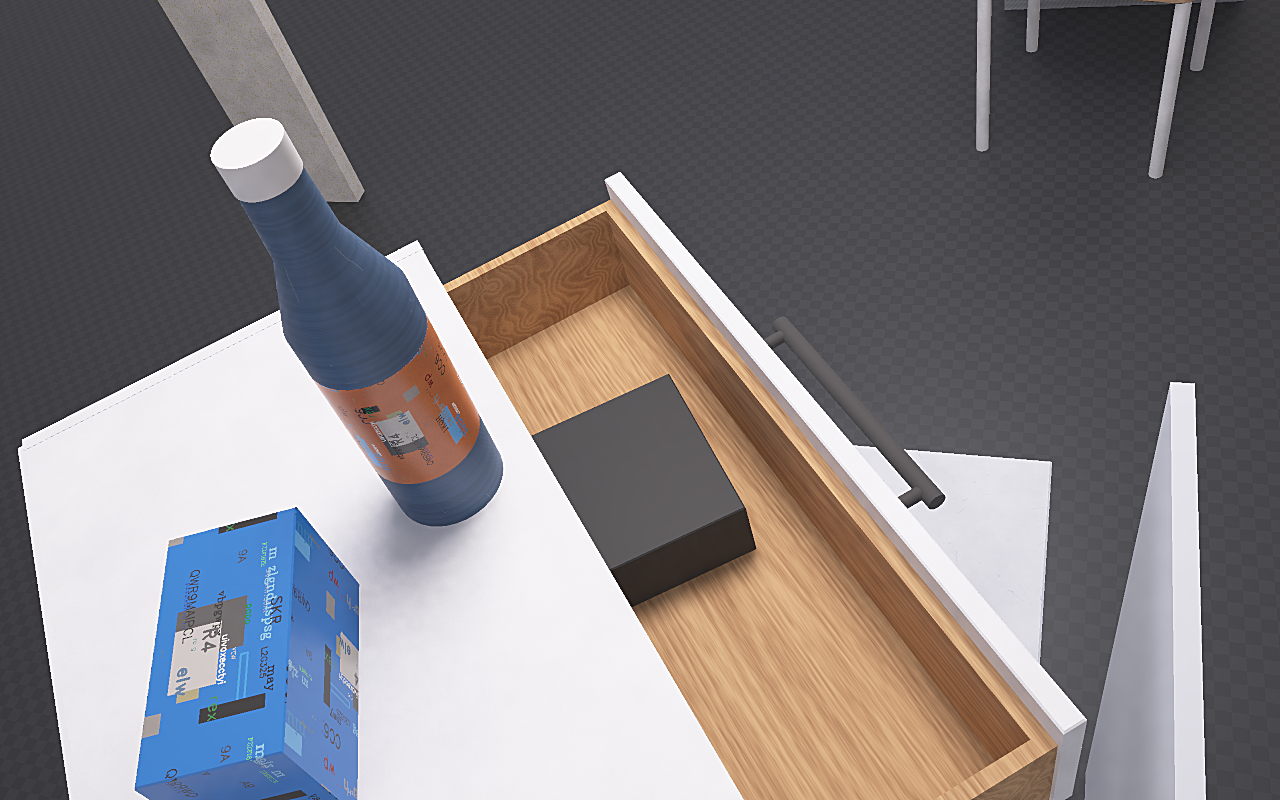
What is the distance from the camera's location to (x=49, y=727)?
222.9 centimetres

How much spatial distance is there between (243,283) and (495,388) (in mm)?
2495

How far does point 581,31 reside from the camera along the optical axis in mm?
3333

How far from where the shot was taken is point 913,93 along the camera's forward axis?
111.93 inches

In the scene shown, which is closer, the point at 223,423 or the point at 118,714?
the point at 118,714

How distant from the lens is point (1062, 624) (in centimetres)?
191.8

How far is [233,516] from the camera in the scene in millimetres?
637

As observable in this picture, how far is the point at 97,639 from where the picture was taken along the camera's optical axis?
0.604m

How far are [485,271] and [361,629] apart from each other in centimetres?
27.7

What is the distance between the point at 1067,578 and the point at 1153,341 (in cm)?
56.2

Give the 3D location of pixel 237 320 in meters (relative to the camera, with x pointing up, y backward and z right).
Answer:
(0.198, -2.863, -1.003)

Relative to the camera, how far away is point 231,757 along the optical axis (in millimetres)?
458

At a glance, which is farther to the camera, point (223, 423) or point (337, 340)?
point (223, 423)

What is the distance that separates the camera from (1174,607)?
90.8 centimetres

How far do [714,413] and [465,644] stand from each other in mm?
251

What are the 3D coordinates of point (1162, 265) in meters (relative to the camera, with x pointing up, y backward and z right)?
(0.274, -2.341, 1.064)

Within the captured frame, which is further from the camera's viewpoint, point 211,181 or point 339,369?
point 211,181
